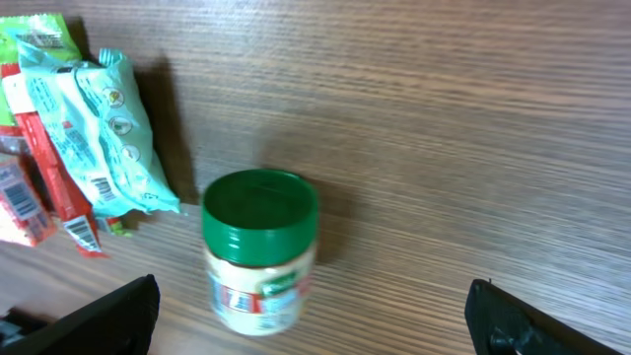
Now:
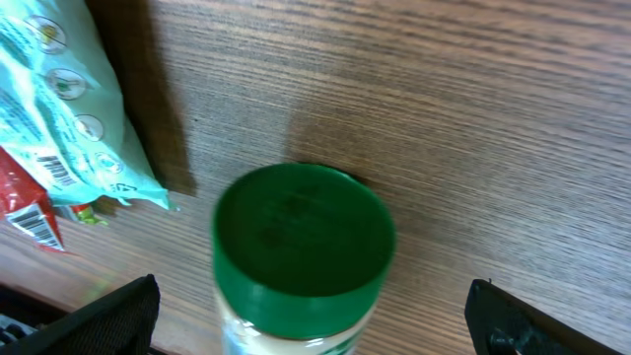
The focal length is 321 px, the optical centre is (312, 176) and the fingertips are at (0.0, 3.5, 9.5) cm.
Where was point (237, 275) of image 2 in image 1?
[215, 221]
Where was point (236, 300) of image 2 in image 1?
[215, 243]
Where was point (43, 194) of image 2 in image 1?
[89, 208]
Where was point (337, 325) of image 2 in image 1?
[284, 255]
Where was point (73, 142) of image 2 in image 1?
[119, 164]
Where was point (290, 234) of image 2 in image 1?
[249, 206]
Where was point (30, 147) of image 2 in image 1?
[87, 171]
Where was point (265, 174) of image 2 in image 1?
[242, 173]
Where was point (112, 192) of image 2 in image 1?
[141, 201]
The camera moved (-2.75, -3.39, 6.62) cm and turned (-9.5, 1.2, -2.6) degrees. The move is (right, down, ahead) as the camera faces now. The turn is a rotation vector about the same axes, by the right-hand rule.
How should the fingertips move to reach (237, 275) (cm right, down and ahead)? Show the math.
Match in image 1: (215, 221)
Lens distortion: small
With the camera's turn undone = (215, 221) rotated by (9.5, -1.2, 2.6) degrees = (208, 163)
Shift in y = 163 - 275 = -112 px
Pixels from centre = 163 - 176 = -13 px
Depth = (focal length * move down - pixels from centre * move ahead) / shift = (321 * (-3.39) - (-13) * 6.62) / (-112) = (-1088.19 - (-86.06)) / (-112) = -1002.13 / (-112) = 8.9 cm
Right of the camera = (x - centre x) * depth / focal length = (237 - 312) * 8.9 / 321 = -2.1 cm
Down from the camera = (y - centre y) * depth / focal length = (275 - 176) * 8.9 / 321 = 2.7 cm
From the fingertips = (right, down, depth) - fingertips = (-2.1, 2.7, 8.9) - (0.0, 3.5, 9.5) = (-2.1, -0.8, -0.6) cm
Is that point where the fingertips would close? maybe
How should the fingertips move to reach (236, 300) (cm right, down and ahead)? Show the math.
Match in image 1: (215, 243)
Lens distortion: small
With the camera's turn undone = (215, 243) rotated by (9.5, -1.2, 2.6) degrees = (208, 185)
Shift in y = 185 - 300 = -115 px
Pixels from centre = 185 - 176 = 9 px
Depth = (focal length * move down - pixels from centre * move ahead) / shift = (321 * (-3.39) - 9 * 6.62) / (-115) = (-1088.19 - 59.58) / (-115) = -1147.77 / (-115) = 10.0 cm
Right of the camera = (x - centre x) * depth / focal length = (236 - 312) * 10.0 / 321 = -2.4 cm
Down from the camera = (y - centre y) * depth / focal length = (300 - 176) * 10.0 / 321 = 3.9 cm
From the fingertips = (right, down, depth) - fingertips = (-2.4, 3.9, 10.0) - (0.0, 3.5, 9.5) = (-2.4, 0.4, 0.5) cm
Is that point where the fingertips would close? maybe
